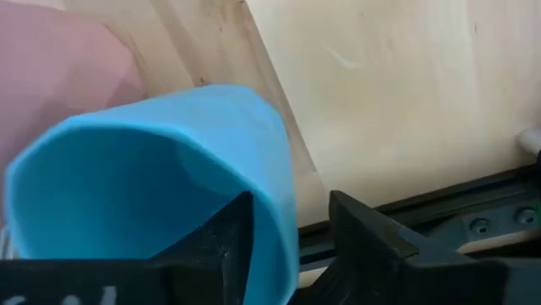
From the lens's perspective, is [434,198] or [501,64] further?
[434,198]

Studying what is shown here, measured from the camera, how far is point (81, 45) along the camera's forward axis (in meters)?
0.126

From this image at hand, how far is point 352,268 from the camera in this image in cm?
8.7

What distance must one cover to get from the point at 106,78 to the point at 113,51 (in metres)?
0.019

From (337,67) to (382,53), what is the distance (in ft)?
0.073

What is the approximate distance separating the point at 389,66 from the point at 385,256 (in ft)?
0.339

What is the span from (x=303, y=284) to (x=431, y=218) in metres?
0.094

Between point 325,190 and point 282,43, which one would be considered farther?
point 325,190

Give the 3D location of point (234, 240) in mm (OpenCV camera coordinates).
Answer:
(-9, 23, 72)

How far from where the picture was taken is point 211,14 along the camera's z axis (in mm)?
139

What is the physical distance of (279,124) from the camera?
0.151 meters

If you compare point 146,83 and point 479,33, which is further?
point 146,83

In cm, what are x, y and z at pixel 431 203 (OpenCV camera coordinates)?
(9.1, 2.9, 15.6)

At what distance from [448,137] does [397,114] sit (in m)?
0.031

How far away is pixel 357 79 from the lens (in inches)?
5.62

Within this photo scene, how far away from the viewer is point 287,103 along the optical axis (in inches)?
6.02

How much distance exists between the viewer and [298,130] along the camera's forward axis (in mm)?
159

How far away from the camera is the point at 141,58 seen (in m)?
0.154

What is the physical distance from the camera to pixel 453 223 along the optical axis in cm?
14.1

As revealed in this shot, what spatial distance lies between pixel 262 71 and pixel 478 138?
0.120m

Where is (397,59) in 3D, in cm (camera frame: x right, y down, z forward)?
(6.2, -4.6, 13.6)
